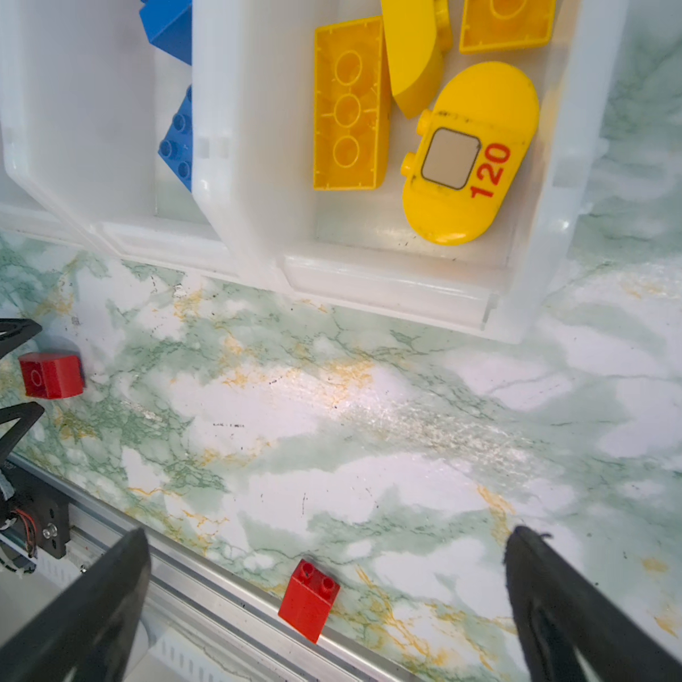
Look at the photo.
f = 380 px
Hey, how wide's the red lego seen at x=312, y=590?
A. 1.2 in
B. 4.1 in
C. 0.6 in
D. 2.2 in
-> A
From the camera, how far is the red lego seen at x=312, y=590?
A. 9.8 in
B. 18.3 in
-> A
